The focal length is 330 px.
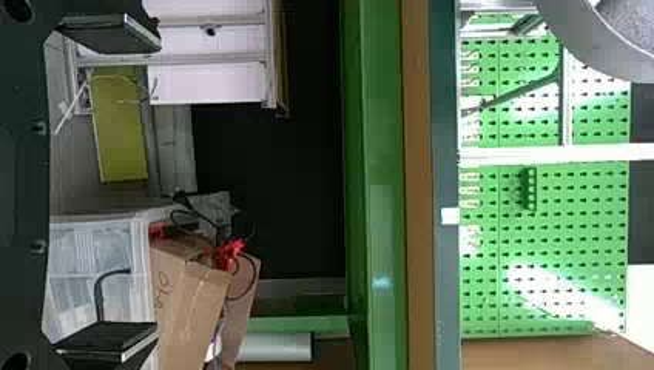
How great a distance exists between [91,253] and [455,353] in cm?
68.7

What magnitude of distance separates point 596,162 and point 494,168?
1.286ft

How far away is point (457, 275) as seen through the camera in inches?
14.99

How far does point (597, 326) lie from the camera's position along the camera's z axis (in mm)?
1283

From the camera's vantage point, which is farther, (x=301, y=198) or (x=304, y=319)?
(x=301, y=198)

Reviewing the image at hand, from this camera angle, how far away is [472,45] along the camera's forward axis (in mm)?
1222

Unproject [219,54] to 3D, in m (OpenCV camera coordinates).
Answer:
(-0.287, -0.352, 0.874)

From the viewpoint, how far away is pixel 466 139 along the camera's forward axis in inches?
48.82

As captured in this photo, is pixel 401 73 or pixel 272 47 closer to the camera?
pixel 401 73

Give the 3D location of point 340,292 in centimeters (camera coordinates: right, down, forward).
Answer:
(4.5, 41.4, 132.6)

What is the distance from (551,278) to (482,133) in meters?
0.623

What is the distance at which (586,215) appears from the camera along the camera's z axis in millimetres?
1257

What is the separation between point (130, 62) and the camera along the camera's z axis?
0.848 m

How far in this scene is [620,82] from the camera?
123.0 centimetres

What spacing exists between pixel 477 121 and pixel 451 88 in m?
0.973

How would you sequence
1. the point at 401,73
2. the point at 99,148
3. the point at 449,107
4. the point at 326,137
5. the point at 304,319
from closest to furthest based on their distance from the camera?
the point at 449,107 < the point at 401,73 < the point at 99,148 < the point at 304,319 < the point at 326,137

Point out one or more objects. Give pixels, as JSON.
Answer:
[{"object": "clear bin", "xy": [96, 270]}]

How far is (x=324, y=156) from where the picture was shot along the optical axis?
4.208 ft
